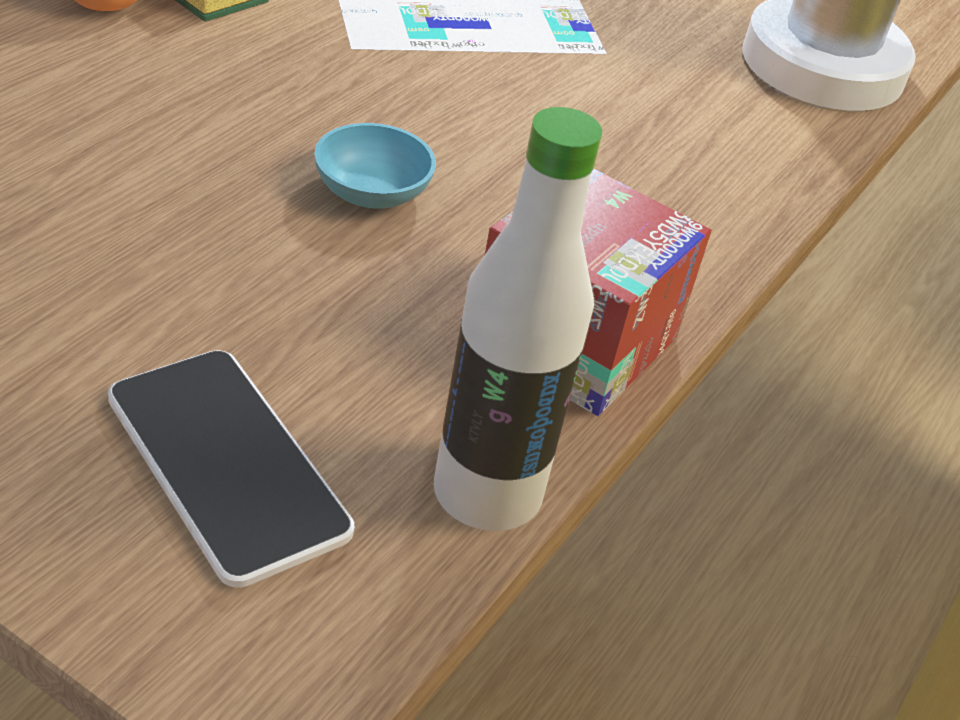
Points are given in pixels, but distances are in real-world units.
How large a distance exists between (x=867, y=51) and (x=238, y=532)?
67.8cm

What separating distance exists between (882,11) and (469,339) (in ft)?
1.92

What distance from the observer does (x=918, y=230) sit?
237.6 cm

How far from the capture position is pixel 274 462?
2.264 ft

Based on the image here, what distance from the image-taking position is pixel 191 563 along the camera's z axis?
2.118ft

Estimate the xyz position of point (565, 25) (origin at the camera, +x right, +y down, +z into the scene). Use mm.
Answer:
(72, -280, 1098)

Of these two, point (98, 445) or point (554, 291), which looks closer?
point (554, 291)

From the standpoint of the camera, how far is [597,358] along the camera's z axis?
0.74 meters

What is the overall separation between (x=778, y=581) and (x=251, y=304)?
1.12 meters

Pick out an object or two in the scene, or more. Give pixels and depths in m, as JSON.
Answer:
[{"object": "bowl", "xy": [374, 164], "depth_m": 0.905}]

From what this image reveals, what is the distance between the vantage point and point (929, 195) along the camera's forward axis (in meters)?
2.47

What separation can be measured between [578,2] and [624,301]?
50.9 cm

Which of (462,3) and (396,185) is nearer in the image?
(396,185)

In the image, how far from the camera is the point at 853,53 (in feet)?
3.45

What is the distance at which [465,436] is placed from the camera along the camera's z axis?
2.135ft

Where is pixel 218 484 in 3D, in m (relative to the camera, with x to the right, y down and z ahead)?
(-0.134, 0.064, 0.674)

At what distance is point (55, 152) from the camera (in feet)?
2.86

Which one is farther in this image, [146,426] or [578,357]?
[146,426]
